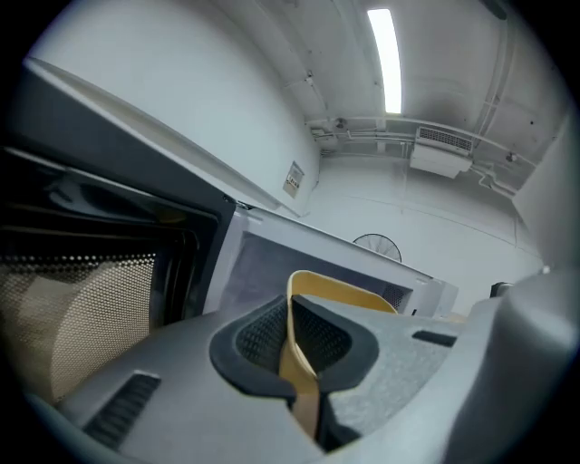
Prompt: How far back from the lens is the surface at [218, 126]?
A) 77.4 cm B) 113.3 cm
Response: B

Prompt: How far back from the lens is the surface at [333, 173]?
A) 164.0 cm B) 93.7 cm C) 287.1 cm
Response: C

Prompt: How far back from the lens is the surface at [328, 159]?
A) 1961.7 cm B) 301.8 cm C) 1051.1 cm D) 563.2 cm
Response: B

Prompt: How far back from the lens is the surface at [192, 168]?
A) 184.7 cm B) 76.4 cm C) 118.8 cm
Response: C

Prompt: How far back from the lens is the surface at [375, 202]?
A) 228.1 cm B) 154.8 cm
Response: A

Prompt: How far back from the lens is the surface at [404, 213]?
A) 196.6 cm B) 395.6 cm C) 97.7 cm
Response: A

